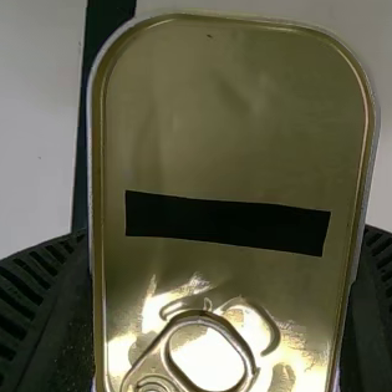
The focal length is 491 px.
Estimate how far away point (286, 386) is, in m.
0.10
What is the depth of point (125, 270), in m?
0.10
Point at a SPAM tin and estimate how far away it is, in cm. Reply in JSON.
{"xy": [231, 138], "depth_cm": 9.3}
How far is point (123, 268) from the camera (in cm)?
10.0
